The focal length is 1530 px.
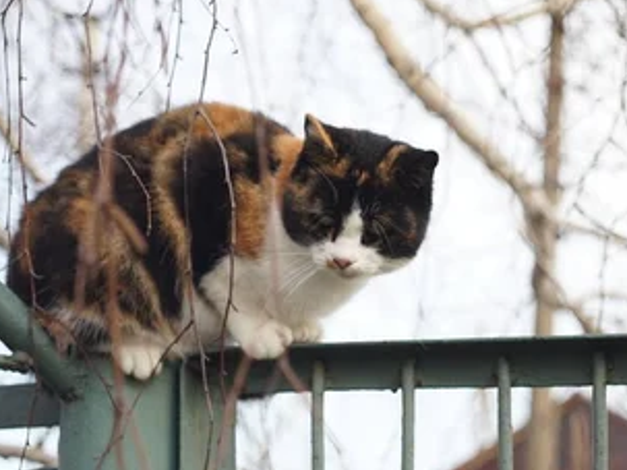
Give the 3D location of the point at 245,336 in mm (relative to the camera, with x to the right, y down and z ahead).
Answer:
(-119, 177, 2675)

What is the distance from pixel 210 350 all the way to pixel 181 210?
2.30 feet

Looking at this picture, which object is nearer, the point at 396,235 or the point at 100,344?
the point at 100,344

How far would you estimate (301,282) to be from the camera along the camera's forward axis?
10.7 ft

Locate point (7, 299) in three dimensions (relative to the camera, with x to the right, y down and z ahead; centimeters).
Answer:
(-39, 8, 195)

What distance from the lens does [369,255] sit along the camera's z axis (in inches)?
131

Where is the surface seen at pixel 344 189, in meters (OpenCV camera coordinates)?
(0.07, -0.10, 3.34)

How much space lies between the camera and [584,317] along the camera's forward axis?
13.8ft

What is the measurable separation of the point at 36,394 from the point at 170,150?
1.02 meters

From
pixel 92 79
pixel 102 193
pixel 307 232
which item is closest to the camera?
pixel 102 193

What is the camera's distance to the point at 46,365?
6.65 feet

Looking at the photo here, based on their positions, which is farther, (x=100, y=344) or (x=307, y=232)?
(x=307, y=232)

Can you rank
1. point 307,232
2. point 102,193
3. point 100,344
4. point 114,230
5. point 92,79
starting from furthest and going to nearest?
point 307,232 > point 114,230 > point 100,344 > point 92,79 > point 102,193

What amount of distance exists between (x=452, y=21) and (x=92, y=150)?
1717mm

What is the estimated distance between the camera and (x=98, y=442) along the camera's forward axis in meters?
2.03

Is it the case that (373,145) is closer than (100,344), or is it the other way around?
(100,344)

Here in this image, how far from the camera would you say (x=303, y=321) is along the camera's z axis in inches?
130

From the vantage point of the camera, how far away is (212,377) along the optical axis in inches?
85.6

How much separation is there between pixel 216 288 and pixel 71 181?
1.18 ft

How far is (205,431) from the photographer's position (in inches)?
83.5

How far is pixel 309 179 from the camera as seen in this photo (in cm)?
334

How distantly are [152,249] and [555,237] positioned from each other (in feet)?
5.41

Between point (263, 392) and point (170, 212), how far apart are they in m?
0.88
